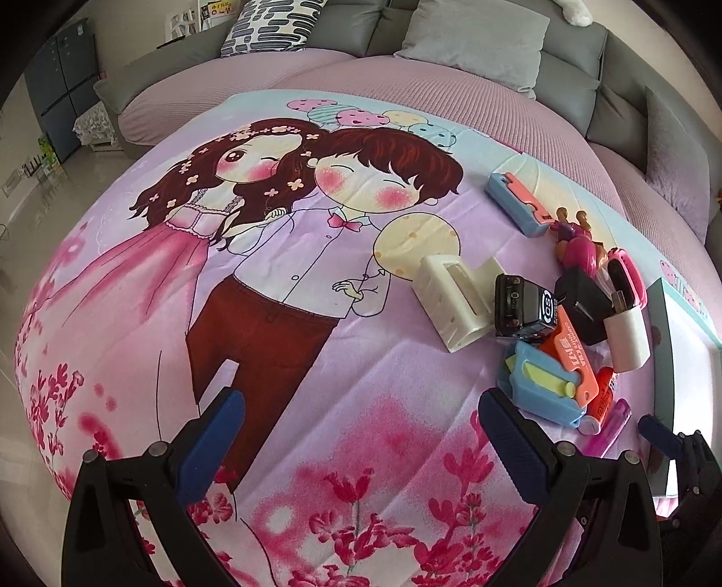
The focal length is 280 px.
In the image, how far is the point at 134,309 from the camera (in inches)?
5.92

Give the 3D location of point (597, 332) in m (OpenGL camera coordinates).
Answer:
(0.177, -0.016, -0.149)

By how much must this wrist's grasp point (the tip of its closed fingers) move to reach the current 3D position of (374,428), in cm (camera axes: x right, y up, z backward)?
(0.8, -2.5, -0.2)

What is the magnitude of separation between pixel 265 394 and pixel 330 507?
68 mm

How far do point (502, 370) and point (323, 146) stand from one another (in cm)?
24.6

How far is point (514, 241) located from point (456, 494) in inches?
7.55

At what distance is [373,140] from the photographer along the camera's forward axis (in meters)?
0.246

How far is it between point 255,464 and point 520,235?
0.831 feet

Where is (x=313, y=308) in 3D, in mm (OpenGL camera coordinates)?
(-27, 2, -163)

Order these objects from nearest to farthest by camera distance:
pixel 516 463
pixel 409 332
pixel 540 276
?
pixel 516 463, pixel 409 332, pixel 540 276

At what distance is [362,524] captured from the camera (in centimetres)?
10.6

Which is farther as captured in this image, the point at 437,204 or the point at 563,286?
the point at 437,204

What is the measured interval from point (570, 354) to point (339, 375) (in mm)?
146

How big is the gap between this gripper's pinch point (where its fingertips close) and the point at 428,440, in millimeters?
49

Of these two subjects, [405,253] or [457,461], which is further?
[405,253]

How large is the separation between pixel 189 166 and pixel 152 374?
0.213 m

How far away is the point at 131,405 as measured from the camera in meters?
0.122

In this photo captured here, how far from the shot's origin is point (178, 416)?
0.411 feet

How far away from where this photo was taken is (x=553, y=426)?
134 millimetres

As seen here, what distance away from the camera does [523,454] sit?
2.75 inches

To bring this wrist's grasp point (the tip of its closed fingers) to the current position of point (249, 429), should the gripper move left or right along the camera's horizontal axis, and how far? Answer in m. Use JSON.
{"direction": "left", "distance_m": 0.057}

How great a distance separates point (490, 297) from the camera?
143 millimetres

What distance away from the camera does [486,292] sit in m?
0.145

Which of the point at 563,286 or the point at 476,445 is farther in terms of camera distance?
the point at 563,286

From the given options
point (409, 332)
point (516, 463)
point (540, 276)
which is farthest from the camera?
point (540, 276)

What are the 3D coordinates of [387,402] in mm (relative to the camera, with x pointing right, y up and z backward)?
(15, -48, -140)

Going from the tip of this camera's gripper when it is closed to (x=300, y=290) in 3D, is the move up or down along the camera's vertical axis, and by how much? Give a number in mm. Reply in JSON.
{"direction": "up", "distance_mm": 47}
